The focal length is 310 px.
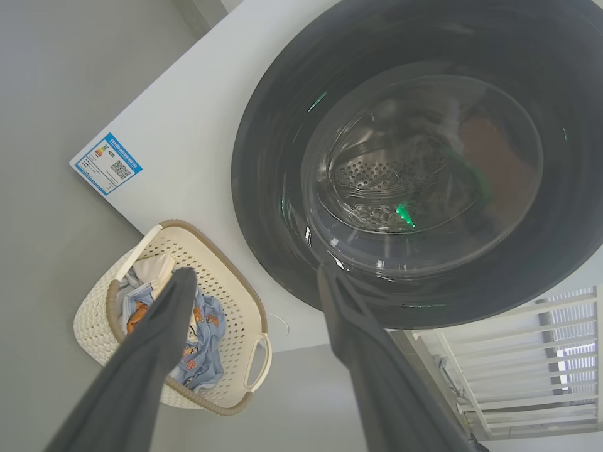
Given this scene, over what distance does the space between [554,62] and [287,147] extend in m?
0.281

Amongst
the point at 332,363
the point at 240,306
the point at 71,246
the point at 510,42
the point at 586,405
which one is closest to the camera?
the point at 510,42

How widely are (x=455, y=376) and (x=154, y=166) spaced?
2.199 m

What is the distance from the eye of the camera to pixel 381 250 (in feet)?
1.744

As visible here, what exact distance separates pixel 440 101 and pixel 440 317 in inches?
12.81

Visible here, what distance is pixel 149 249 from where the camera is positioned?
491mm

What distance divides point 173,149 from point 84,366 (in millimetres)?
319

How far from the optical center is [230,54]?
33.5cm

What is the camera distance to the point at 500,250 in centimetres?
47.4

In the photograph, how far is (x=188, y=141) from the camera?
0.401 m

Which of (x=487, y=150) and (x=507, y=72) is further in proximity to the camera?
(x=487, y=150)

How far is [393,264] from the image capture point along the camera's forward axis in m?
0.526

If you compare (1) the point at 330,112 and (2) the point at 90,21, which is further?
(2) the point at 90,21

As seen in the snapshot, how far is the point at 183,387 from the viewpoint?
0.370 metres

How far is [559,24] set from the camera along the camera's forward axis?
0.296 m

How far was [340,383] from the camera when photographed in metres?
1.053

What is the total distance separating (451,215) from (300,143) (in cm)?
26.8

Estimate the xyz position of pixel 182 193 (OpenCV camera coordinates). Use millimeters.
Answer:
(-182, -49, 456)

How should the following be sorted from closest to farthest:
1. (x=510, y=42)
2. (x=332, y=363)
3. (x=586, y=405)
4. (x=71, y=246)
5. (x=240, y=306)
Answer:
1. (x=510, y=42)
2. (x=71, y=246)
3. (x=240, y=306)
4. (x=332, y=363)
5. (x=586, y=405)

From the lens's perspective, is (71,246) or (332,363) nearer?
(71,246)

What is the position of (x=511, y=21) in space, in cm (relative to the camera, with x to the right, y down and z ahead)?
(19.4, -19.0, 29.7)

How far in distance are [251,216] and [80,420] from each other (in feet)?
1.253

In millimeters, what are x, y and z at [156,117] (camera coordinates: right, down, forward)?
(-190, -142, 384)
